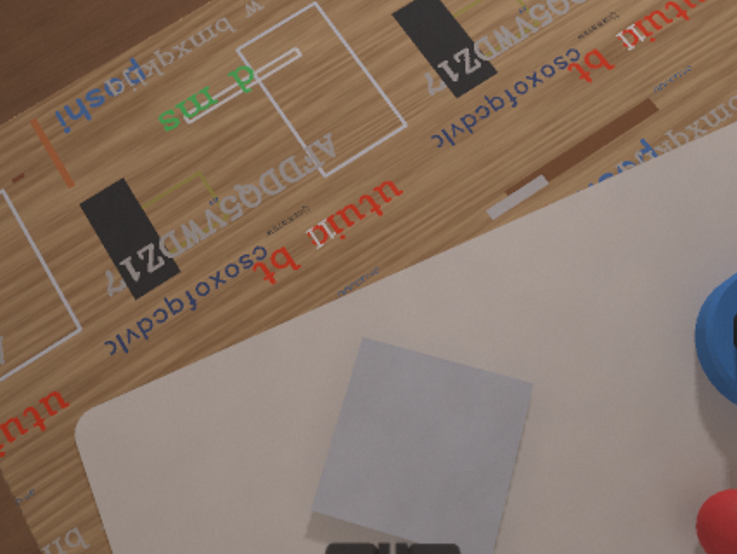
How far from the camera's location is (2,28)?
138.2 centimetres

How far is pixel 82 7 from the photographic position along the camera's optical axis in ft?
4.53

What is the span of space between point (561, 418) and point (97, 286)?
11.85 inches

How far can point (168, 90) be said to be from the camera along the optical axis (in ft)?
1.66

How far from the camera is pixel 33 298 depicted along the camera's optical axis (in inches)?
18.43

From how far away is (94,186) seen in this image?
0.49 meters

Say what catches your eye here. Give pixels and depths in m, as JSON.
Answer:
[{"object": "tile", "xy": [424, 449], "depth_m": 0.414}]

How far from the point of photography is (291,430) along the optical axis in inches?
16.94

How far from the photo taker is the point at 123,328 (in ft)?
1.50

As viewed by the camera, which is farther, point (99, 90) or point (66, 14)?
point (66, 14)

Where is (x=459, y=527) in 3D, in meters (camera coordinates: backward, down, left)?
(-0.400, 0.141, -0.052)

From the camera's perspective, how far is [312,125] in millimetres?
489

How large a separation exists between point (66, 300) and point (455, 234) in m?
0.25

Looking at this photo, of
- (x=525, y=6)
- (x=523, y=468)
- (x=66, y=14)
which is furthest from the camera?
(x=66, y=14)

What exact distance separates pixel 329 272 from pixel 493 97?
6.32 inches

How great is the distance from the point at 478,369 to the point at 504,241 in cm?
8.5

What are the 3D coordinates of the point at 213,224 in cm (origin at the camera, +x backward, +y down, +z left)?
(-47.4, -3.4, 10.0)

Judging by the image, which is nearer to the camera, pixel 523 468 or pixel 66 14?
pixel 523 468
